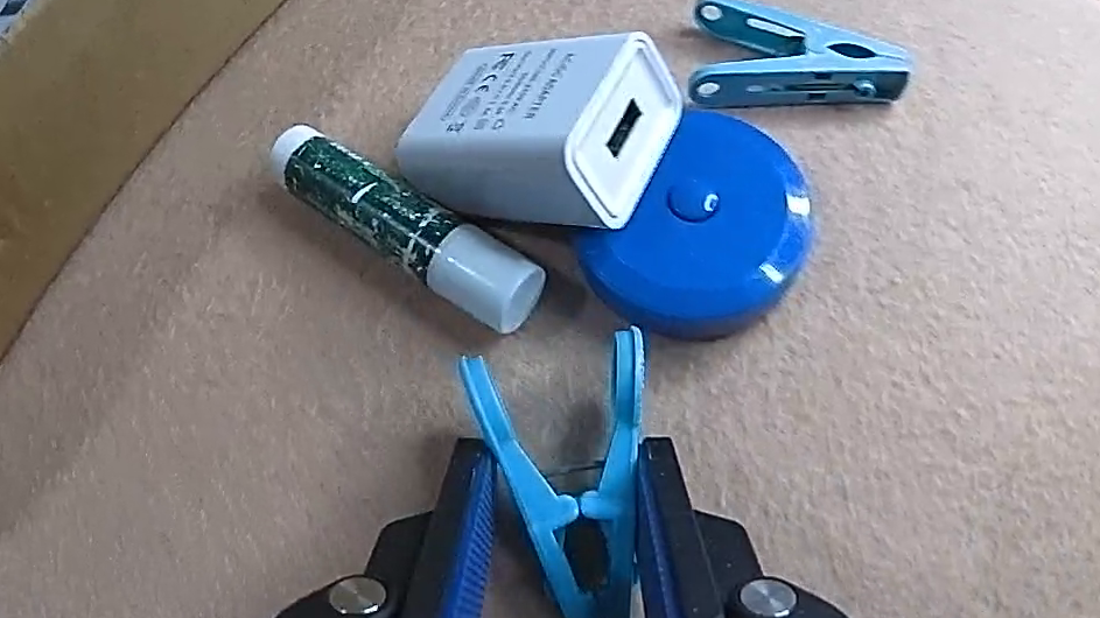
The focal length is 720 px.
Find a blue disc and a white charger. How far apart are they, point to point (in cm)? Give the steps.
Blue disc: pixel (716, 240), depth ≈ 13.7 cm
White charger: pixel (554, 131), depth ≈ 12.2 cm
Difference in the image plane ≈ 3.6 cm
Depth difference = 13.7 - 12.2 = 1.5 cm
Straight-line distance = √(difference in the image plane² + depth difference²) = √(3.6² + 1.5²) = 3.9 cm
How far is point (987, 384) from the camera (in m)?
0.133
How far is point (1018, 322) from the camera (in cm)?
13.8
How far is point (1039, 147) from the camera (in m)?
0.158
